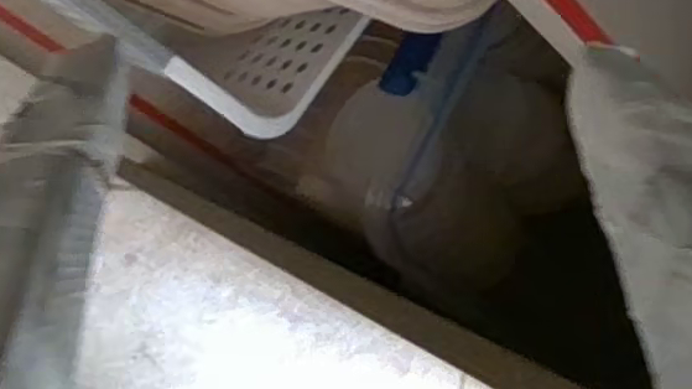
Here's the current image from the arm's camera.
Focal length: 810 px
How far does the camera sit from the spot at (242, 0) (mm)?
445mm

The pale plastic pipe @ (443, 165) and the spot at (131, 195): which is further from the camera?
the spot at (131, 195)

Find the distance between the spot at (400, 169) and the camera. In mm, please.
516mm

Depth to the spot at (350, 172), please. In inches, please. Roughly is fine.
22in

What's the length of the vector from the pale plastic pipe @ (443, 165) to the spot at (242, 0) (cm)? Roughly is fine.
17cm

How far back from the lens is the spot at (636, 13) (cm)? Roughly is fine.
29cm

